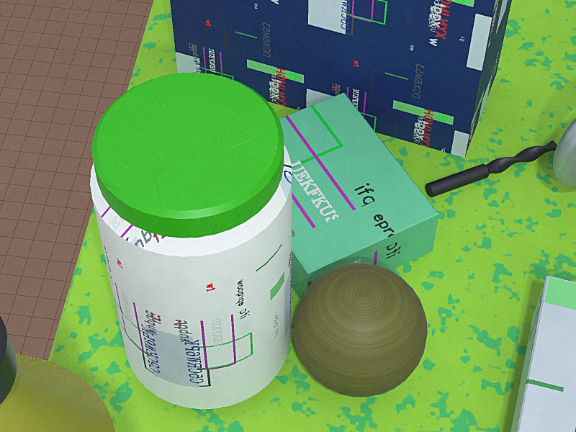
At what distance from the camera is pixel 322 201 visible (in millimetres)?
532

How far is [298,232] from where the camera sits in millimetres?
522

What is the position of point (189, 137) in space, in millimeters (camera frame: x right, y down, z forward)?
(-35, -28, 411)

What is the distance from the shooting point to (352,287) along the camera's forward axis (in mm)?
474

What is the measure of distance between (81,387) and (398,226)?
0.223m

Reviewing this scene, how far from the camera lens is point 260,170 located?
15.84 inches

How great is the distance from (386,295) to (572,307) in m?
0.083

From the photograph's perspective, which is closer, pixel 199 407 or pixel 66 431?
pixel 66 431

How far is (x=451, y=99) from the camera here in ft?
1.831

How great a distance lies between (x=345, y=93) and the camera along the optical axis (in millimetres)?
582

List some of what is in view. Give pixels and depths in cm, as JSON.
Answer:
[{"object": "jar", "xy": [196, 235], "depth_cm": 40.0}, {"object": "box", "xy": [349, 196], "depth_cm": 53.4}]

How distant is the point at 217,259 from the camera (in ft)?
1.342

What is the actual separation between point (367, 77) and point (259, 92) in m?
0.066

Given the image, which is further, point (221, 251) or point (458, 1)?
point (458, 1)

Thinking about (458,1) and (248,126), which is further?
(458,1)

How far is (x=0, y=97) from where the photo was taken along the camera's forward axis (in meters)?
1.662

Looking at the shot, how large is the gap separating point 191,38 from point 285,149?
0.590 ft

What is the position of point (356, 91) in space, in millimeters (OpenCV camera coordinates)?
(34, -62, 579)
